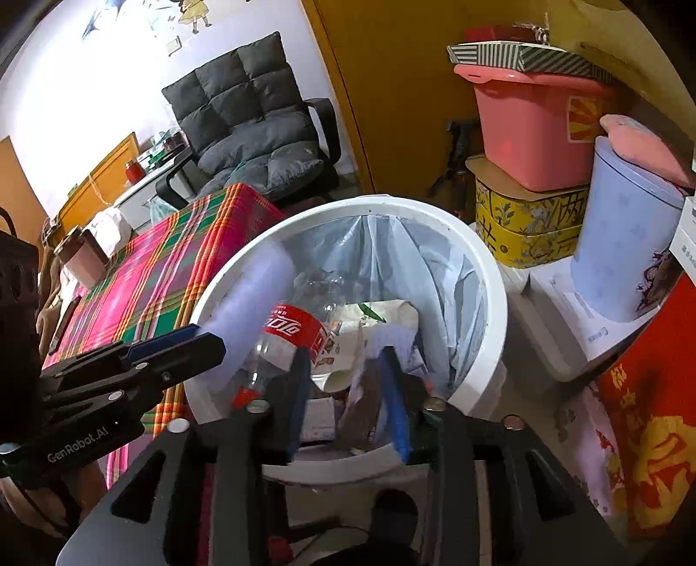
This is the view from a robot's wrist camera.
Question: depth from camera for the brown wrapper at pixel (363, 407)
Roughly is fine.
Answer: approx. 0.18 meters

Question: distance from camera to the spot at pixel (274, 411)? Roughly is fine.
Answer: approx. 0.08 meters

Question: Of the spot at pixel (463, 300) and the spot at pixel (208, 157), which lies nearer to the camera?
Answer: the spot at pixel (463, 300)

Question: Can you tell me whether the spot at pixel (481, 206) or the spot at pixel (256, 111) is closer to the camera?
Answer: the spot at pixel (481, 206)

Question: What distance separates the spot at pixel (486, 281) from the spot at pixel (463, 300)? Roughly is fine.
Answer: approx. 0.05 meters

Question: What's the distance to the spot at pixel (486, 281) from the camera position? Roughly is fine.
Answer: approx. 0.15 meters

